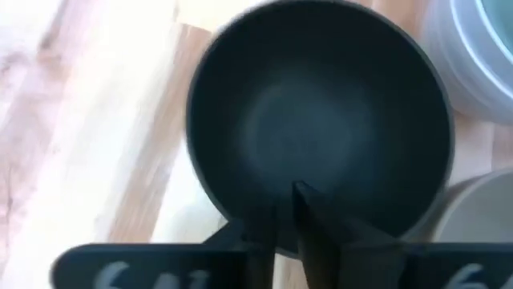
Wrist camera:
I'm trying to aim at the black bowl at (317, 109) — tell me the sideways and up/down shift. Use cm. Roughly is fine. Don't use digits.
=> Right: three centimetres, up: two centimetres.
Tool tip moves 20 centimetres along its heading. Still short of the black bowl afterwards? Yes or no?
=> No.
